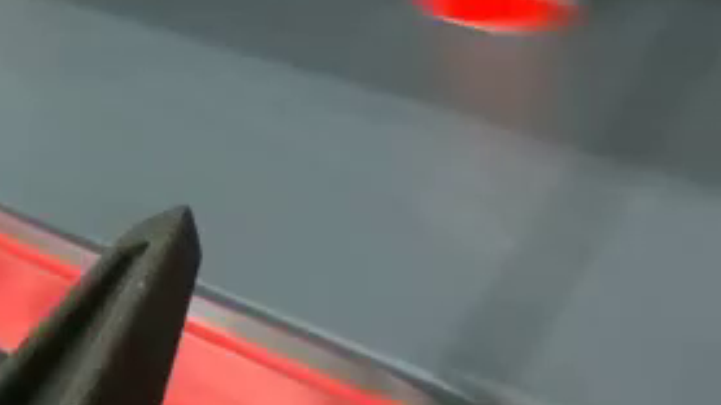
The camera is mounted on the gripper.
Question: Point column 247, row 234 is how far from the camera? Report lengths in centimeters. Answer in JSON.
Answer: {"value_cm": 27.9}

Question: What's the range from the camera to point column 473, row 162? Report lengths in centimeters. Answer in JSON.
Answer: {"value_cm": 30.1}

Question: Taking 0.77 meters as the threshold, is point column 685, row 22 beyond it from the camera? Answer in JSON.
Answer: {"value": false}

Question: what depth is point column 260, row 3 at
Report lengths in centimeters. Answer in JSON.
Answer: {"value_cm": 39.9}

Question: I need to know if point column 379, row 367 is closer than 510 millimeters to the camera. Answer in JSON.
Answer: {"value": true}

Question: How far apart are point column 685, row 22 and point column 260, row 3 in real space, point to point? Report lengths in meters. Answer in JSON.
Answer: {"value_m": 0.191}

